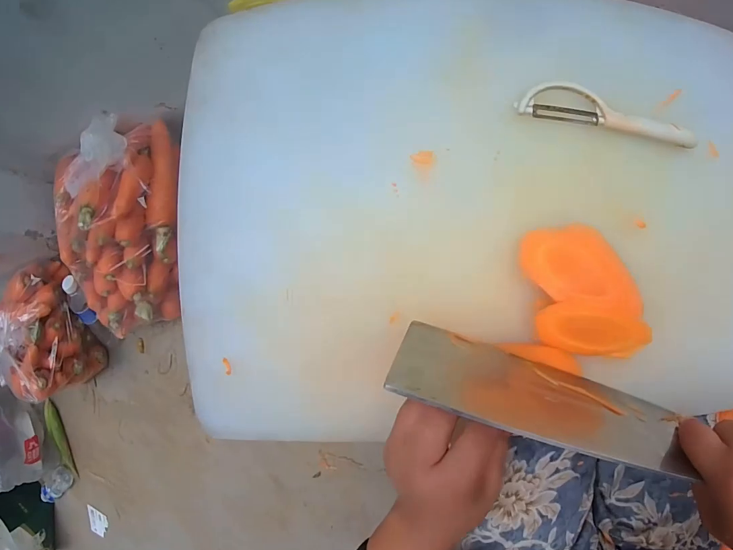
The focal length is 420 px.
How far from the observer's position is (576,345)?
0.249 metres

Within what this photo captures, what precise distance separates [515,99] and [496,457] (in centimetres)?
24.6

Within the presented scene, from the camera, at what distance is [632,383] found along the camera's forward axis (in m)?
0.255

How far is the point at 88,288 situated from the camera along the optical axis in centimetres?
62.0

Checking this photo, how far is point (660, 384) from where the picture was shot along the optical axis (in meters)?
0.248

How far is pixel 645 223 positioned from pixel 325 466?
2.327ft

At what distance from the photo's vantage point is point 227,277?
306mm

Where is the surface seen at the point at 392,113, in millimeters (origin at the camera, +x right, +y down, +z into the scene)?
(14, -116, 280)

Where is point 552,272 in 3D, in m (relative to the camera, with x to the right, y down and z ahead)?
(0.119, -0.004, 0.248)

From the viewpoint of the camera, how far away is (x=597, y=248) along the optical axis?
246 mm

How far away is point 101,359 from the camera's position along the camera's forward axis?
2.596 feet

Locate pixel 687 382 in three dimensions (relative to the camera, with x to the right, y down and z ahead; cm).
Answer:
(24.5, 7.8, 24.2)

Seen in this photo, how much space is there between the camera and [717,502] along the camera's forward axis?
0.131 m

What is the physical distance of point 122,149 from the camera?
52.5 centimetres
